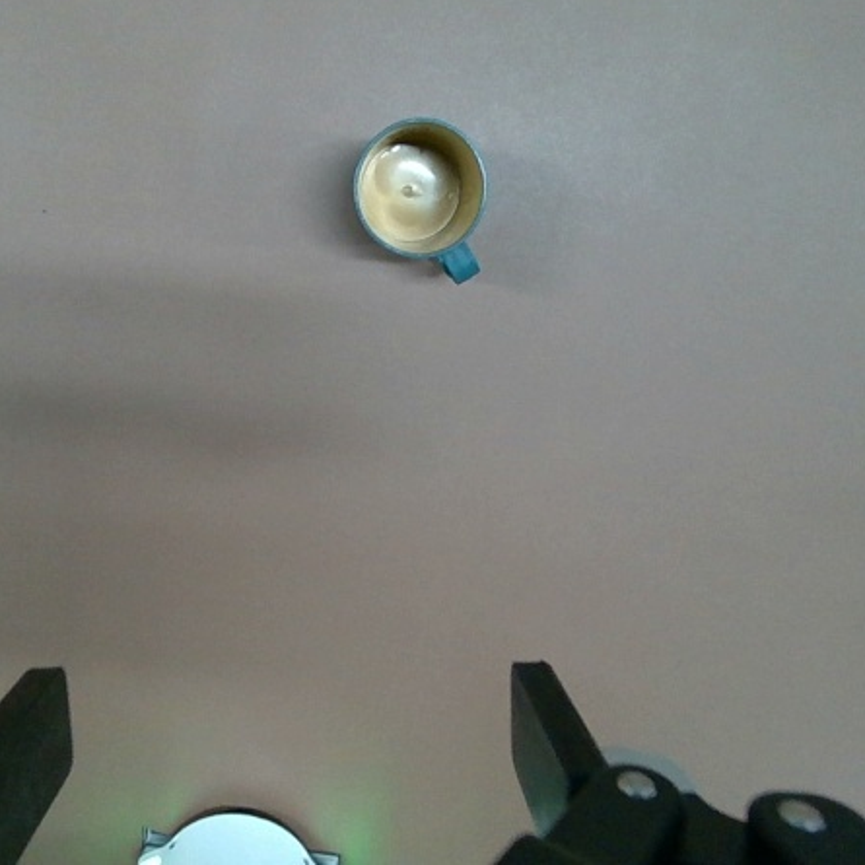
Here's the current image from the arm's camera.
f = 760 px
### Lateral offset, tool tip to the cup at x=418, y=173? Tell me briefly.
2.7 in to the right, approximately.

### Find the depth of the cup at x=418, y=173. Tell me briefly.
Roughly 21.5 in.

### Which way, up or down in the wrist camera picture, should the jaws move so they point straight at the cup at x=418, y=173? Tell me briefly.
Up, as the camera sees it.

